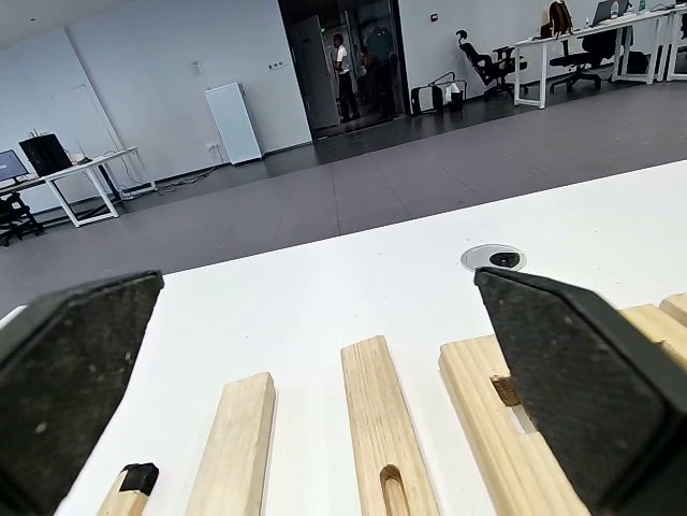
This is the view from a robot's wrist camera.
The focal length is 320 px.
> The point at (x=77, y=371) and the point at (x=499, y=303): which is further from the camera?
point at (x=499, y=303)
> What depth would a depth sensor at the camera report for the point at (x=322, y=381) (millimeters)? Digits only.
262
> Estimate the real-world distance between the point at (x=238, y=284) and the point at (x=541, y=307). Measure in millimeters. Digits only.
425
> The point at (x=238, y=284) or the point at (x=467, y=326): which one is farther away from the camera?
point at (x=238, y=284)
